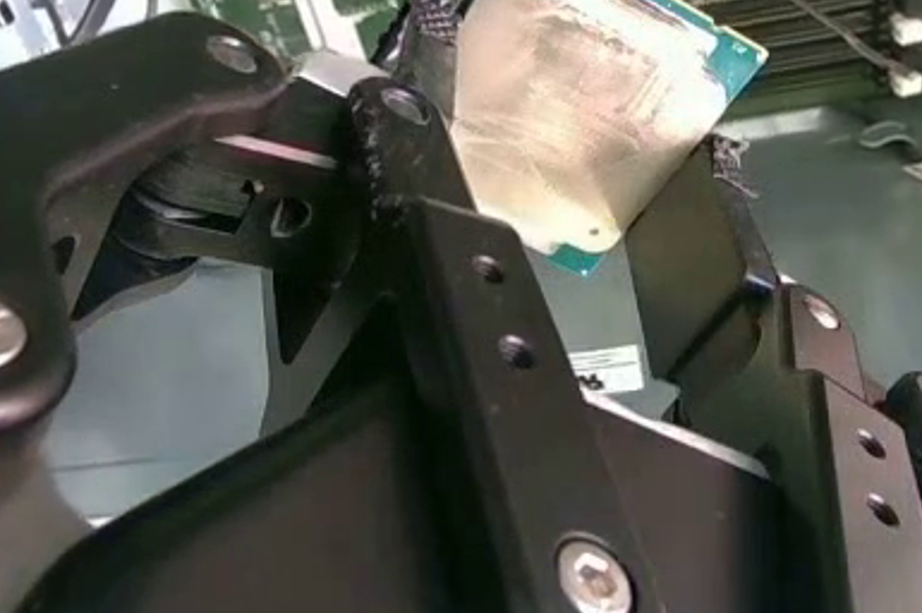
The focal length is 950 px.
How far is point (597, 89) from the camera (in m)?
0.142
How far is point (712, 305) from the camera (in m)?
0.128
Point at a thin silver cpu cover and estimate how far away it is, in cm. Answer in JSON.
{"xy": [590, 77], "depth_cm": 14.1}
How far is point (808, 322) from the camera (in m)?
0.117
